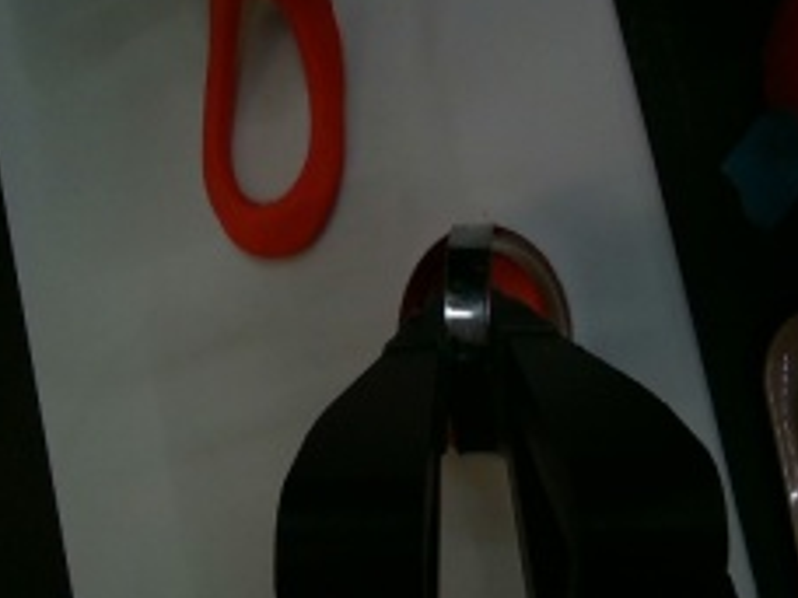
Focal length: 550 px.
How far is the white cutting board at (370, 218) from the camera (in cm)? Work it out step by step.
Actual span: about 24.6 cm
Edge pixels: (22, 279), (653, 169)
Span in pixels = sqrt((653 - 22)^2 + (279 - 169)^2) = 641 px
Depth = focal length * actual span / span in pixels = 550 * 24.6 / 641 = 21.1 cm
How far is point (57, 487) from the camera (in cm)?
22.0
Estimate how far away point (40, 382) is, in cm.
22.1
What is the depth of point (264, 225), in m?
0.197
